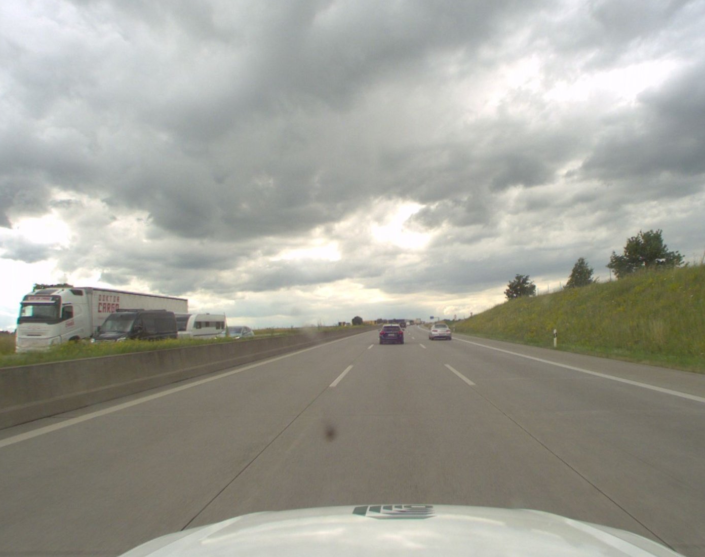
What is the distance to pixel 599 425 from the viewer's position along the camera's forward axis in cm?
668

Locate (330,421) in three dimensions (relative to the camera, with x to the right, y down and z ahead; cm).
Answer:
(-32, 224, 764)

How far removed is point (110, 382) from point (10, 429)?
311 centimetres

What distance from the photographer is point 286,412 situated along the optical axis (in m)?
8.46

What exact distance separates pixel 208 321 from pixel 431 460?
34430 mm

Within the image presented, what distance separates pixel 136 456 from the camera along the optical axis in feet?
19.1

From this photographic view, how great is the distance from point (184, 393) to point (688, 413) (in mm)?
10076

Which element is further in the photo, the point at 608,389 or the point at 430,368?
the point at 430,368

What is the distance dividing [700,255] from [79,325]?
4023 centimetres

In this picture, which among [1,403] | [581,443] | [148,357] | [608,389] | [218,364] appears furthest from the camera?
[218,364]

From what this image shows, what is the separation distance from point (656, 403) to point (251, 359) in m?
15.8

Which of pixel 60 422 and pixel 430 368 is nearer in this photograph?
pixel 60 422

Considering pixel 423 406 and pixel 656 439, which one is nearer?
pixel 656 439

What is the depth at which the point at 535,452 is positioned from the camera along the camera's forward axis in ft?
17.6

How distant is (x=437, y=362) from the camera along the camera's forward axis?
18.5 metres

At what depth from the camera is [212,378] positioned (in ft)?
47.9

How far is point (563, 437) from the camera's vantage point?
6167 mm

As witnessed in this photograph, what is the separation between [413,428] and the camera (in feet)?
22.6

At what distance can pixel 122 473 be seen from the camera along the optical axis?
513 cm

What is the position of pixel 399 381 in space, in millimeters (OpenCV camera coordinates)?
(1300, 2707, 12842)

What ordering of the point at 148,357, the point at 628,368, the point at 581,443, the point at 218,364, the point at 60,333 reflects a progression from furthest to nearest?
the point at 60,333 > the point at 218,364 > the point at 628,368 > the point at 148,357 > the point at 581,443

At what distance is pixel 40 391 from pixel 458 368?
11.3m

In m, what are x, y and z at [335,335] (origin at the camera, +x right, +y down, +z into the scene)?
(-1.57, 5.80, 49.70)
